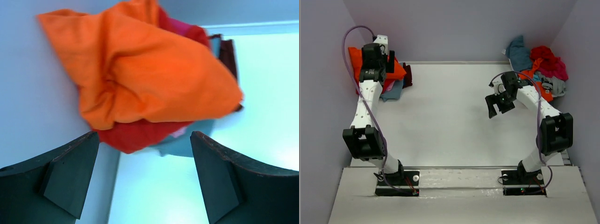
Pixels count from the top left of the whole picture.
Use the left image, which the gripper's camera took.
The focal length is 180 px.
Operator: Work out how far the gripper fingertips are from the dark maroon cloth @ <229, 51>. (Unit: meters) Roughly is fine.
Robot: 0.37 meters
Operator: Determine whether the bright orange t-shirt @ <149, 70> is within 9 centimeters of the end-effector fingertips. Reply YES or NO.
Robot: NO
